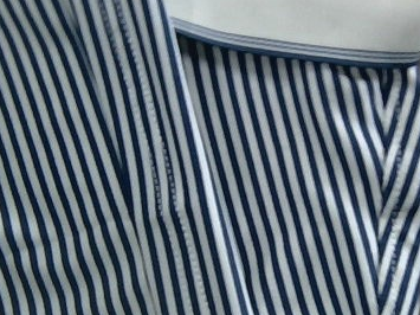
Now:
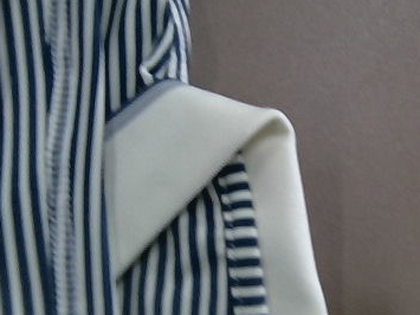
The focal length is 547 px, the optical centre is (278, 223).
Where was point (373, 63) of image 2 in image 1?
out of view
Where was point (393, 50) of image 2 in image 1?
out of view
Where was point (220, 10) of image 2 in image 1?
out of view
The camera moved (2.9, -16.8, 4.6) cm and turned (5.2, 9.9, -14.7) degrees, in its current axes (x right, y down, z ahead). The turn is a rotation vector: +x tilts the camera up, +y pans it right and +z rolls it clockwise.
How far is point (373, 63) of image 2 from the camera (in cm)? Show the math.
In image 1: out of view, so can't triangulate
Depth ≈ 21.0 cm
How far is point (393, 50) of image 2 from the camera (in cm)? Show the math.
In image 1: out of view, so can't triangulate
Depth ≈ 21.2 cm
